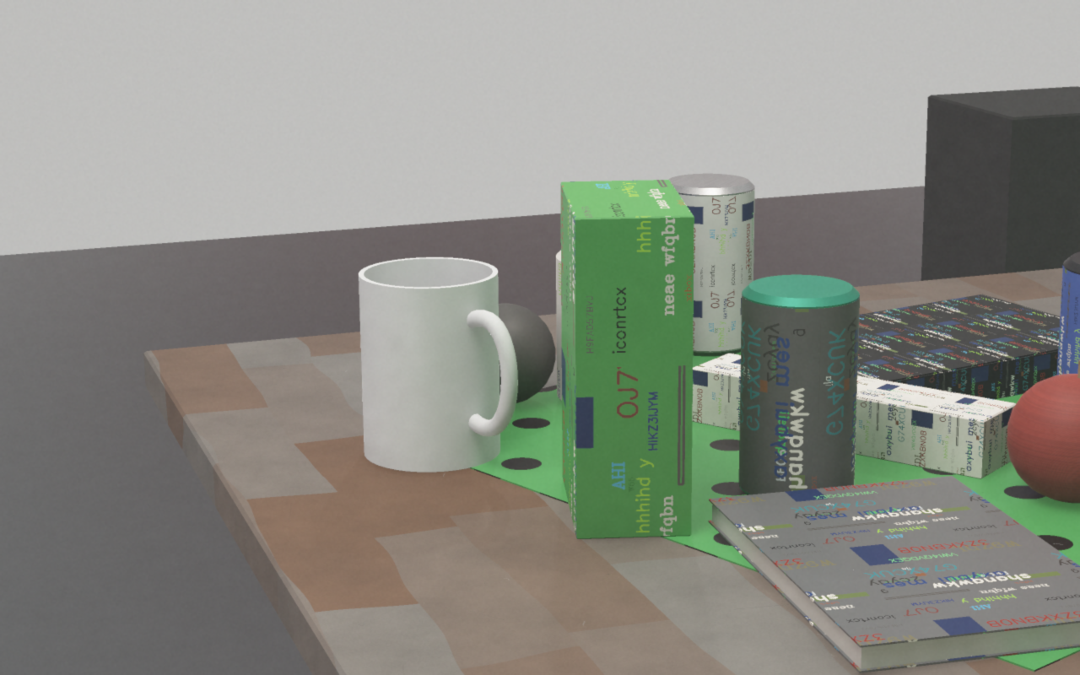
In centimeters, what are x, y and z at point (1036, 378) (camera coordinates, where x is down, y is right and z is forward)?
(2.7, 33.2, 142.1)

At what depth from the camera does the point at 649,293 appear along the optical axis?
3.673ft

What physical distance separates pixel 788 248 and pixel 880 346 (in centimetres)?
416.3

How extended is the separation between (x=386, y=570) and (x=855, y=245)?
4.600 meters

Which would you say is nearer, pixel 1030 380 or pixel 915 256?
pixel 1030 380

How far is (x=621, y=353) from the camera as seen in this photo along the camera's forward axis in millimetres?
1127

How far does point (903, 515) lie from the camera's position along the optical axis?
114.4 centimetres

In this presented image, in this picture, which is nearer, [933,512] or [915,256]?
[933,512]

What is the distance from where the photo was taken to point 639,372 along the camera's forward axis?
1130mm

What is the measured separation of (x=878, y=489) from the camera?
118.6 cm

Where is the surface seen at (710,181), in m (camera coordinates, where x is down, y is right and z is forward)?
(-0.111, 0.122, 1.510)

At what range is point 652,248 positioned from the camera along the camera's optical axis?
1.114 m

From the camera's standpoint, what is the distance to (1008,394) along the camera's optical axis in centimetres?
141.1

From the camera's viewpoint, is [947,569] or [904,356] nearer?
[947,569]

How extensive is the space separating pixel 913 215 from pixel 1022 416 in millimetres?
4868

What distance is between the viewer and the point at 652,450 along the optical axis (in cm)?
114.2

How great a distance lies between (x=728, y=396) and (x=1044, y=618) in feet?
1.218
